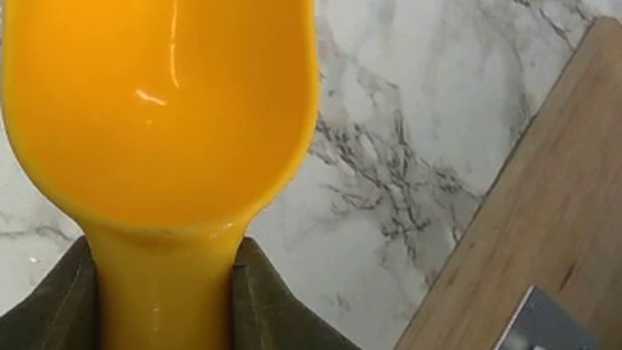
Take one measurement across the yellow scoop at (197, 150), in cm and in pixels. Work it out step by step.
True size ≈ 5.1 cm
Endpoints: (15, 150), (303, 150)
Apparent size = 303 − 15 = 288 px
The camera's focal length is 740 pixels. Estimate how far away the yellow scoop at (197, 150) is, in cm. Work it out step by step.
Distance from the camera = focal length × true size / apparent size = 740 × 5.1 / 288 = 13.1 cm
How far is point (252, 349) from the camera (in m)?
0.09
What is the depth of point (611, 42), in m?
0.48
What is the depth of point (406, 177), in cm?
43.7
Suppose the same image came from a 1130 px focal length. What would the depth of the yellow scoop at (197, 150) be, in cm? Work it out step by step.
Distance from the camera = focal length × true size / apparent size = 1130 × 5.1 / 288 = 20.0 cm
